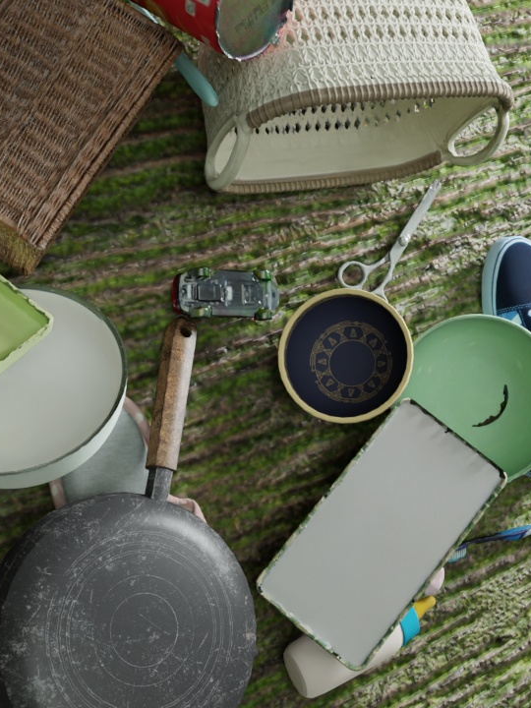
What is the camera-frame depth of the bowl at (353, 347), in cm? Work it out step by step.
Edge pixels: (277, 355), (413, 355)
Actual size across the line of sight ≈ 11.6 cm
Size in pixels = 413 − 277 = 136 px
Focal length ≈ 900 px
Distance = focal length × actual size / size in pixels = 900 × 11.6 / 136 = 76.8 cm
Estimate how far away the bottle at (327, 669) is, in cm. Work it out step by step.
Edge pixels: (285, 667), (436, 602)
Actual size across the line of sight ≈ 14.2 cm
Size in pixels = √((436 − 285)² + (667 − 602)²) = 164 px
Distance = focal length × actual size / size in pixels = 900 × 14.2 / 164 = 77.9 cm
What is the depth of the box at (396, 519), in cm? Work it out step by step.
Edge pixels: (458, 436), (303, 634)
Actual size across the line of sight ≈ 20.7 cm
Size in pixels = √((458 − 303)² + (634 − 436)²) = 251 px
Distance = focal length × actual size / size in pixels = 900 × 20.7 / 251 = 74.2 cm
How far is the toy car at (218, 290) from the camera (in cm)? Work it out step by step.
Edge pixels: (171, 290), (279, 295)
Actual size across the line of sight ≈ 8.9 cm
Size in pixels = √((279 − 171)² + (295 − 290)²) = 108 px
Distance = focal length × actual size / size in pixels = 900 × 8.9 / 108 = 74.2 cm
